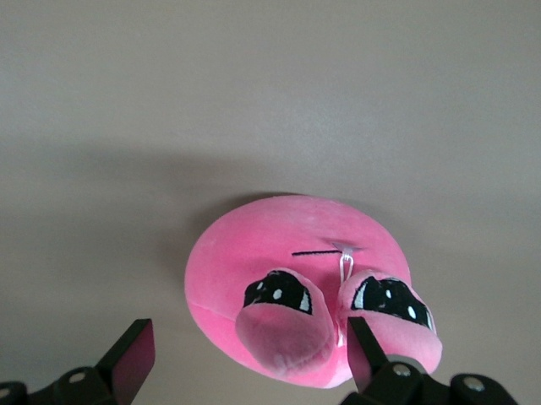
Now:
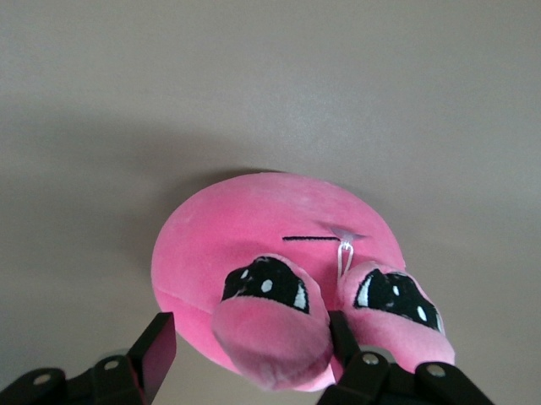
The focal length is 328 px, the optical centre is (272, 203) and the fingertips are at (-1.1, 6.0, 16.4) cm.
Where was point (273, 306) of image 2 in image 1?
[282, 310]
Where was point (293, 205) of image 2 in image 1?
[301, 224]
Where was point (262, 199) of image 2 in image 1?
[273, 221]
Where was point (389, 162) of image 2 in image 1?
[391, 176]
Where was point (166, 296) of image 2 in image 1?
[199, 309]
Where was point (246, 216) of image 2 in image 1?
[260, 237]
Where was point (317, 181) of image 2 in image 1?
[323, 201]
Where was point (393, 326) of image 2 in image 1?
[384, 323]
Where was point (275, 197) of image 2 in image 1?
[285, 218]
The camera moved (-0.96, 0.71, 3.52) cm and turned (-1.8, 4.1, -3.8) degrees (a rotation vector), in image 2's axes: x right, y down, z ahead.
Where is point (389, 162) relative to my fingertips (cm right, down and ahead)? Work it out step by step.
Same point in image 1: (391, 176)
Lens distortion: small
Corrected for the turn = (391, 176) rotated by (1.8, -4.1, 3.8) degrees = (367, 173)
Shift in x = 367 - 389 = -22 px
Pixels from centre = 367 - 272 = 95 px
Depth = (focal length × move right - pixels from centre × move ahead) / shift = (328 × (-0.96) - 95 × 3.52) / (-22) = (-314.88 - 334.4) / (-22) = -649.28 / (-22) = 29.5 cm
Right of the camera = (x - centre x) × depth / focal length = (389 - 272) × 29.5 / 328 = 10.5 cm
Down from the camera = (y - centre y) × depth / focal length = (162 - 203) × 29.5 / 328 = -3.7 cm
Offset = (right, down, depth) - fingertips = (10.5, -3.7, 29.5) - (-1.1, 6.0, 16.4) = (11.6, -9.7, 13.1) cm
Would the fingertips close on that exact spot? no
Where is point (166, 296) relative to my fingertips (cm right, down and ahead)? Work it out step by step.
Same point in image 1: (199, 309)
Lens distortion: small
Corrected for the turn = (199, 309) rotated by (1.8, -4.1, 3.8) degrees = (168, 294)
Shift in x = 168 - 166 = 2 px, too small to triangulate
Depth by eye ≈ 22.4 cm
Right of the camera = (x - centre x) × depth / focal length = (166 - 272) × 22.4 / 328 = -7.2 cm
Down from the camera = (y - centre y) × depth / focal length = (296 - 203) × 22.4 / 328 = 6.4 cm
Offset = (right, down, depth) - fingertips = (-7.2, 6.4, 22.4) - (-1.1, 6.0, 16.4) = (-6.1, 0.4, 6.0) cm
Would the fingertips close on that exact spot? no
